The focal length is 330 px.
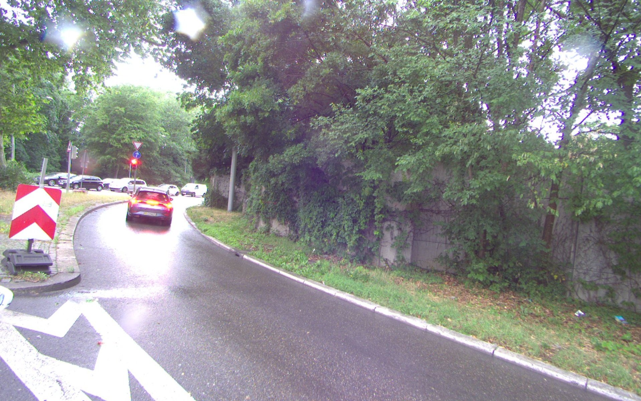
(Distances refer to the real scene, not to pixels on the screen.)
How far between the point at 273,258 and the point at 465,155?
5802 millimetres

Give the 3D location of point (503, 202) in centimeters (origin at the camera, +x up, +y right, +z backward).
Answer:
(15, 409, -740)

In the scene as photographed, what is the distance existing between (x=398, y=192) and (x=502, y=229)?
259cm

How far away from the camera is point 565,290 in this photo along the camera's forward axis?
7268 mm

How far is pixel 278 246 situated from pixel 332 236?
2.01 m

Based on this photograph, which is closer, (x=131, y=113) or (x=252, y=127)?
(x=252, y=127)

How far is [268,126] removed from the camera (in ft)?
30.0

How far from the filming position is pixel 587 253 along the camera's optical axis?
734 cm

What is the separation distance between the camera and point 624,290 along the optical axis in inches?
278

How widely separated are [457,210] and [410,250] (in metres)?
1.83

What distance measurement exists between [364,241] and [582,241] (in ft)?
16.7

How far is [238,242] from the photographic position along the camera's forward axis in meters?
11.9

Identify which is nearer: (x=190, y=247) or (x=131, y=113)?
(x=190, y=247)

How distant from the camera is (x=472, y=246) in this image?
26.1 ft

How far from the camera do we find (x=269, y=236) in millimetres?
12568

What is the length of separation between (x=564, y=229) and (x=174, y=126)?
70822 millimetres

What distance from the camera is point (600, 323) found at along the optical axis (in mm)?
5834

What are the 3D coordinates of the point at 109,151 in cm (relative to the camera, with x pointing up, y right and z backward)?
(895, -3389, -5248)

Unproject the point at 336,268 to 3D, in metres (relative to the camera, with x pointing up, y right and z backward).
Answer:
(-1.44, 0.36, -8.40)

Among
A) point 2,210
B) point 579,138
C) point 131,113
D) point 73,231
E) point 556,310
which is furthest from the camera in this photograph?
point 131,113

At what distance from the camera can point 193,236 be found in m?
12.6

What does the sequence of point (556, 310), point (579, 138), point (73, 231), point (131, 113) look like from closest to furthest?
point (579, 138), point (556, 310), point (73, 231), point (131, 113)

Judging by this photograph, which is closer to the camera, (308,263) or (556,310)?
(556,310)
